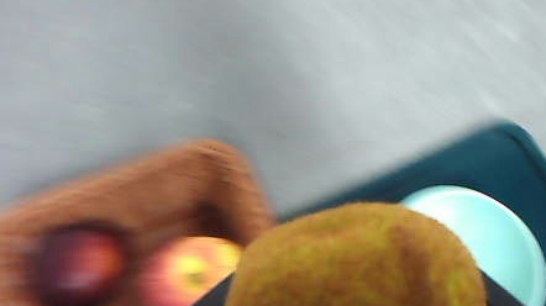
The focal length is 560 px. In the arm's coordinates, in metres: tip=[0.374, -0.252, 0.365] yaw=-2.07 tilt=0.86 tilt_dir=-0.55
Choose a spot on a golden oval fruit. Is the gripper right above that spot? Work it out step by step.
Golden oval fruit: at (346, 274)
Going straight down, the gripper lands at: (359, 285)
Error right in the image ≈ -0.004 m
Error up in the image ≈ -0.008 m
Image right, in the arm's axes = (cos(yaw), sin(yaw)) = (cos(-2.07), sin(-2.07)) = (-0.479, -0.878)
Image up, in the arm's axes = (-sin(yaw), cos(yaw)) = (0.878, -0.479)
Move = error right × image right + error up × image up = -0.004 × (-0.479, -0.878) + (-0.008) × (0.878, -0.479) = (-0.005, 0.007) m
Goal = tip + move = (0.374, -0.252) + (-0.005, 0.007) = (0.369, -0.245) m
Length of the move = √((-0.005)² + 0.007²) = 0.009 m
Lined up (within 0.02 m)? 0.009 < 0.02, so yes
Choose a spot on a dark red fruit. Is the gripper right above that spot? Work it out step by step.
Dark red fruit: at (78, 267)
Going straight down, the gripper lands at: (359, 285)
Error right in the image ≈ -0.173 m
Error up in the image ≈ 0.082 m
Image right, in the arm's axes = (cos(yaw), sin(yaw)) = (cos(-2.07), sin(-2.07)) = (-0.479, -0.878)
Image up, in the arm's axes = (-sin(yaw), cos(yaw)) = (0.878, -0.479)
Move = error right × image right + error up × image up = -0.173 × (-0.479, -0.878) + 0.082 × (0.878, -0.479) = (0.155, 0.113) m
Goal = tip + move = (0.374, -0.252) + (0.155, 0.113) = (0.529, -0.139) m
Length of the move = √(0.155² + 0.113²) = 0.192 m
Lined up (within 0.02 m)? 0.192 ≥ 0.02, so no
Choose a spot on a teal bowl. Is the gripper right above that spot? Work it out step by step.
Teal bowl: at (495, 237)
Going straight down, the gripper lands at: (359, 285)
Error right in the image ≈ 0.131 m
Error up in the image ≈ 0.123 m
Image right, in the arm's axes = (cos(yaw), sin(yaw)) = (cos(-2.07), sin(-2.07)) = (-0.479, -0.878)
Image up, in the arm's axes = (-sin(yaw), cos(yaw)) = (0.878, -0.479)
Move = error right × image right + error up × image up = 0.131 × (-0.479, -0.878) + 0.123 × (0.878, -0.479) = (0.045, -0.174) m
Goal = tip + move = (0.374, -0.252) + (0.045, -0.174) = (0.419, -0.426) m
Length of the move = √(0.045² + (-0.174)²) = 0.180 m
Lined up (within 0.02 m)? 0.180 ≥ 0.02, so no
